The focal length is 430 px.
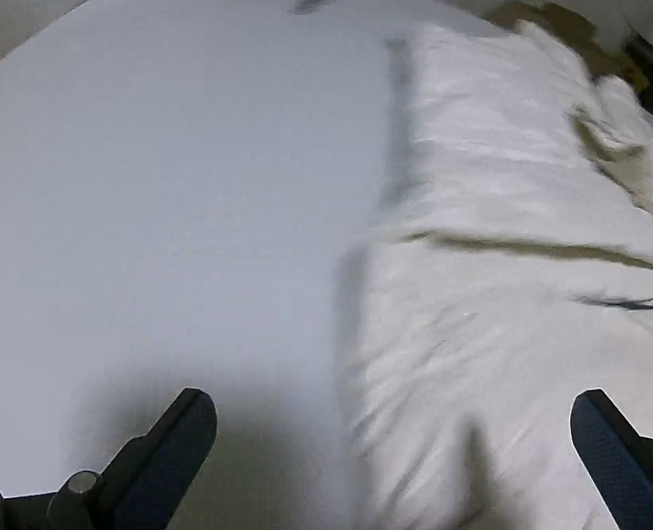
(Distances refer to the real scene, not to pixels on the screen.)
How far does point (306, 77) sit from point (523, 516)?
1.157 feet

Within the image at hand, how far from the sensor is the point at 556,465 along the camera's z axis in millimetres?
188

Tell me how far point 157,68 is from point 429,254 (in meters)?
0.26

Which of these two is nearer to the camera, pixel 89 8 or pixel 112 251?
pixel 112 251

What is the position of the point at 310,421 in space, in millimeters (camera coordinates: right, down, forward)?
(-8, 69, 181)

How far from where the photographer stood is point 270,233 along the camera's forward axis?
0.23 meters

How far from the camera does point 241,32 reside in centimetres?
36.6

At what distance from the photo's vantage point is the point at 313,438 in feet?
0.58

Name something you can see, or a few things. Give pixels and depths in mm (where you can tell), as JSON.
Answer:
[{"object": "white table", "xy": [112, 219], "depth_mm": 214}, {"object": "large white quilted jacket", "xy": [546, 247]}]

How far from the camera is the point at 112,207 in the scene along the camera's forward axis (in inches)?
8.60

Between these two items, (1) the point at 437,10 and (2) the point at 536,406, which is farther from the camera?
(1) the point at 437,10

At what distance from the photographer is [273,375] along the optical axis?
7.44 inches

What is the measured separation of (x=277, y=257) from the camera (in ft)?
0.74

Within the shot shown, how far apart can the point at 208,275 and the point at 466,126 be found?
0.803 ft

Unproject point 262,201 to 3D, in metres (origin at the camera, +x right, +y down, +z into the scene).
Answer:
(-0.038, -0.037, 0.247)

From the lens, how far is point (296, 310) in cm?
21.1

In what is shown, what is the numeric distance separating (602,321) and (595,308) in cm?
1.2
